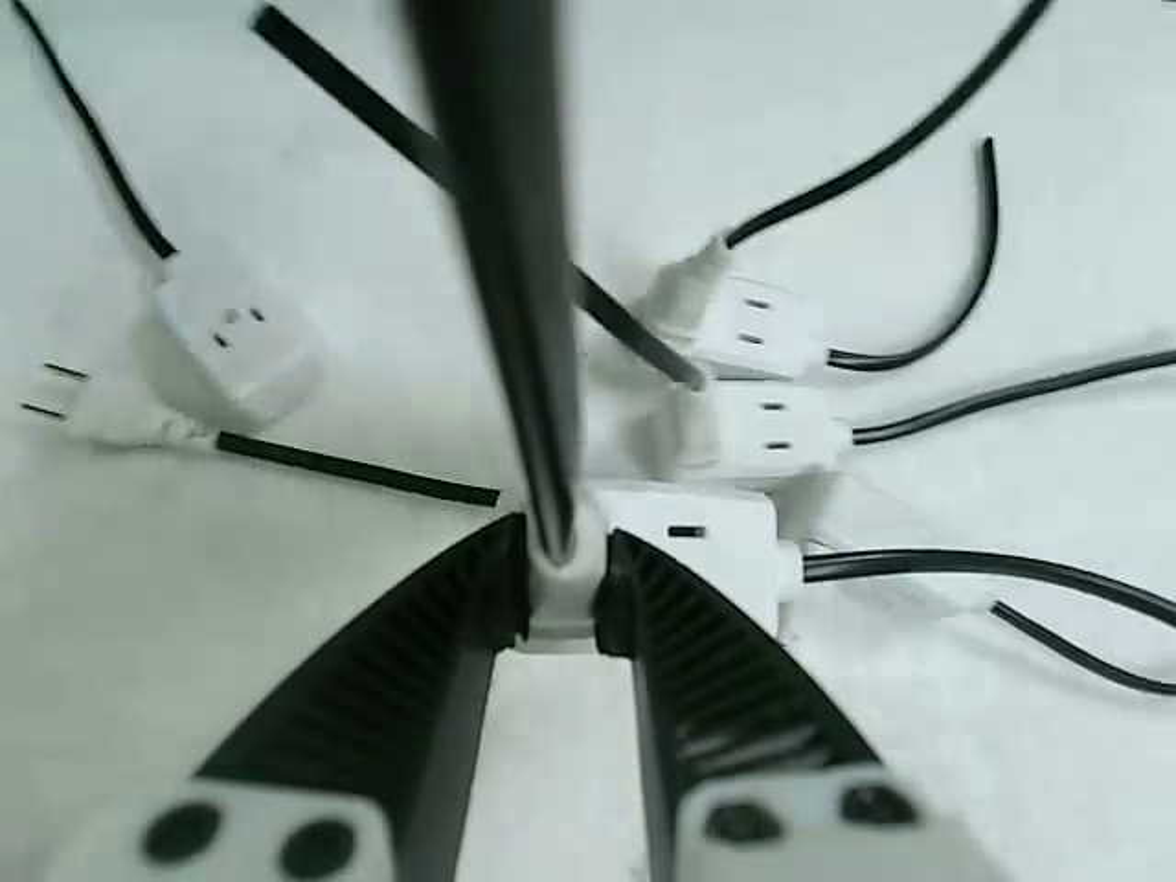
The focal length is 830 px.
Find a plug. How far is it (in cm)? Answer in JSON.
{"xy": [226, 329], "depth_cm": 23.0}
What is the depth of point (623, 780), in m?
0.218
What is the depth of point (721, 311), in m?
0.236
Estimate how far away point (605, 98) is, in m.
0.290
